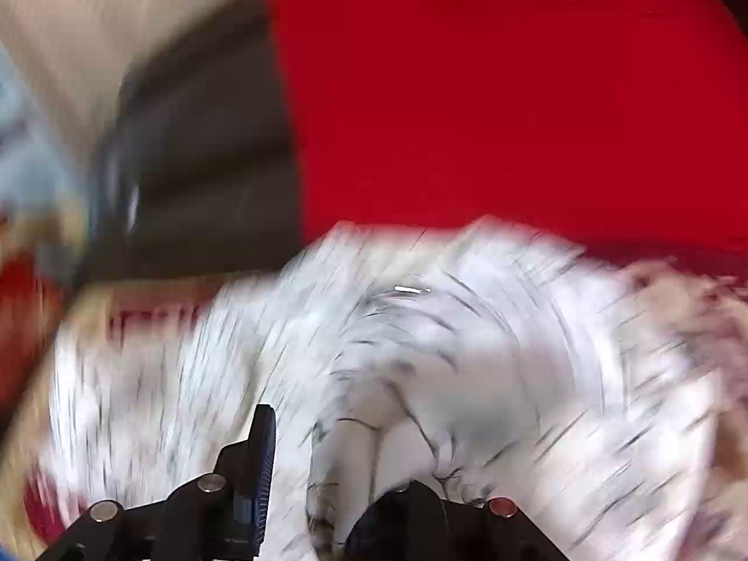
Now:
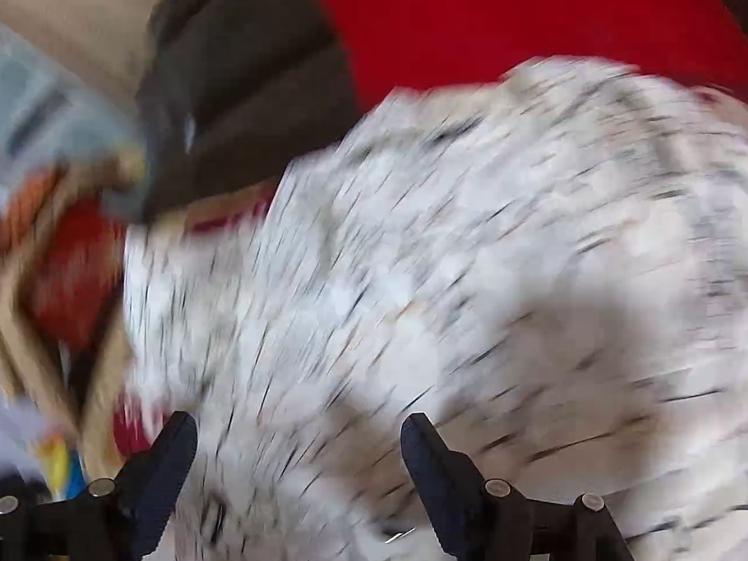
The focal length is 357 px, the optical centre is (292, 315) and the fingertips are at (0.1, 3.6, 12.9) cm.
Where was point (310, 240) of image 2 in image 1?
[234, 384]
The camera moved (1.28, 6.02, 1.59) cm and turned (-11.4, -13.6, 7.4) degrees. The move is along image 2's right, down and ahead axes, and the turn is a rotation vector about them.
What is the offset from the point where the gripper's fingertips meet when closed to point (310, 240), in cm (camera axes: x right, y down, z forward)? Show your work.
Match in image 1: (234, 384)
Lens distortion: small
With the camera's turn undone = (234, 384) rotated by (11.4, 13.6, -7.4) degrees = (324, 313)
Parallax in y = 313 - 240 = 73 px
Pixels from centre = 313 - 315 = -2 px
Depth = (focal length * move down - pixels from centre * move ahead) / parallax = (357 * 6.02 - (-2) * 1.59) / 73 = (2149.14 - (-3.18)) / 73 = 2152.32 / 73 = 29.5 cm
Right of the camera = (x - centre x) * depth / focal length = (310 - 292) * 29.5 / 357 = 1.5 cm
Down from the camera = (y - centre y) * depth / focal length = (240 - 315) * 29.5 / 357 = -6.2 cm
From the fingertips = (right, down, depth) - fingertips = (1.5, -6.2, 29.5) - (0.1, 3.6, 12.9) = (1.4, -9.8, 16.6) cm
Would the fingertips close on that exact spot? no
